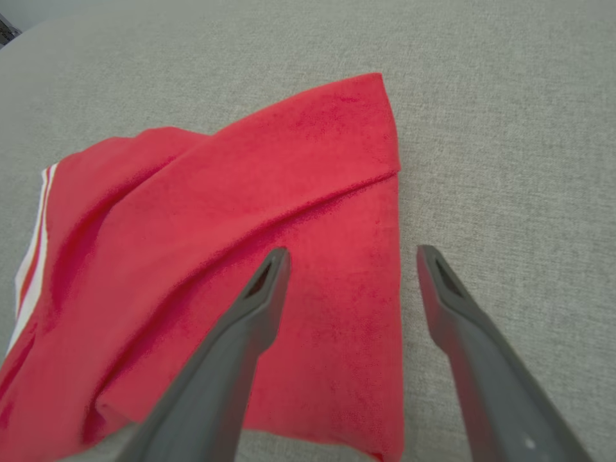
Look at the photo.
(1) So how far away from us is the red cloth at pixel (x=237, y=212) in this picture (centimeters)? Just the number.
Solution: 15
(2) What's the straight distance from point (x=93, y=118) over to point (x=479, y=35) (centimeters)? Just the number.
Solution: 30
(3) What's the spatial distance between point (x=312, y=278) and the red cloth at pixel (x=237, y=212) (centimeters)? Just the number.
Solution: 5
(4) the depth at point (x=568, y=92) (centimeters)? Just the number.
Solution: 16
